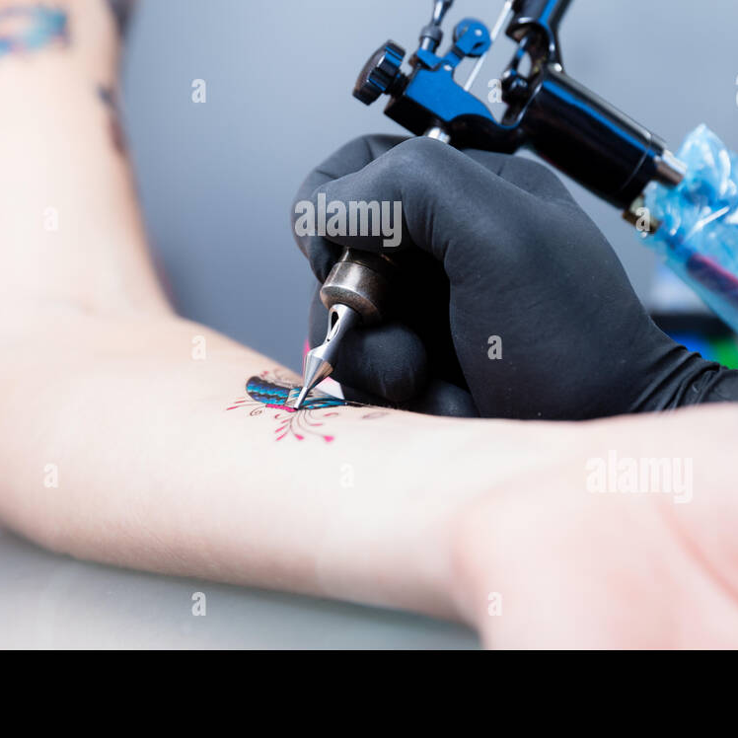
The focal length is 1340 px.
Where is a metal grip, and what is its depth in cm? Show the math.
Location: (360, 284)
Edges: (322, 301), (396, 268)
Size in the image = sqrt((396 - 322)**2 + (301 - 268)**2) = 81 px
Physical size ~ 2.4 cm
Distance = focal length * physical size / size in the image = 1340 * 2.4 / 81 = 39.7 cm
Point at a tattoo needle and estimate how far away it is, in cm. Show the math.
Location: (326, 350)
Edges: (295, 409), (348, 306)
Size in the image = sqrt((348 - 295)**2 + (409 - 306)**2) = 116 px
Physical size ~ 3.4 cm
Distance = focal length * physical size / size in the image = 1340 * 3.4 / 116 = 39.3 cm
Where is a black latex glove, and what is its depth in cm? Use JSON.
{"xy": [500, 293], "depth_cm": 39.5}
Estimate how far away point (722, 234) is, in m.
0.47
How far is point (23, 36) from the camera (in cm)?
63.3
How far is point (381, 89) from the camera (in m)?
0.43
